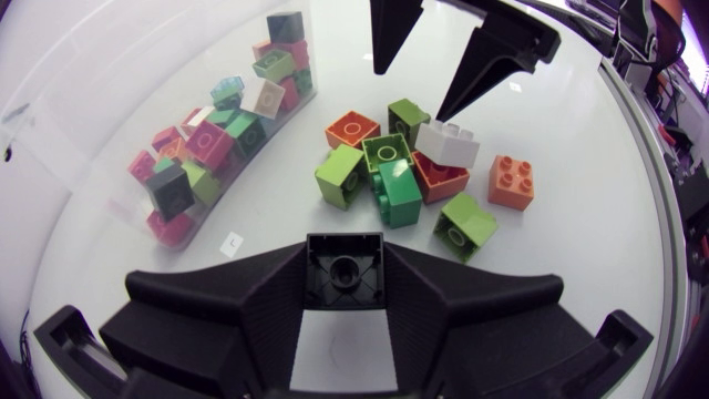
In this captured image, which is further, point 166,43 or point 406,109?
point 406,109

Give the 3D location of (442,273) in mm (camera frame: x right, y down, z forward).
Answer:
(28, 26, 63)

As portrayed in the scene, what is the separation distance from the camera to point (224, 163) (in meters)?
0.190

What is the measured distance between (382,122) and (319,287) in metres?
0.165

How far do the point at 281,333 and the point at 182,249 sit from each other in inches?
6.25

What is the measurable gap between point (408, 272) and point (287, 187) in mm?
143

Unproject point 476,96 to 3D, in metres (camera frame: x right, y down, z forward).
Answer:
(0.087, -0.055, 0.143)

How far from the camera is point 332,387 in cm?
10.8

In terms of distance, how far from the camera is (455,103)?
149 millimetres

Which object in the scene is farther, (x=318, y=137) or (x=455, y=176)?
(x=318, y=137)

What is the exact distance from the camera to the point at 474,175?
17.8cm

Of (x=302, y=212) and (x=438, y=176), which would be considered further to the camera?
(x=302, y=212)

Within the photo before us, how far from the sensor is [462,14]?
16.13 inches

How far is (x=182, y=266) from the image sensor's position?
16.6cm

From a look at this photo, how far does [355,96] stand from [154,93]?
0.195m

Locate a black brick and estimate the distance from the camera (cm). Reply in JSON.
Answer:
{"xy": [346, 269], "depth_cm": 10.5}

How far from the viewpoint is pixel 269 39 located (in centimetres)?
17.5

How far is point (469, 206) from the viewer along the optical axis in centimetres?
13.0
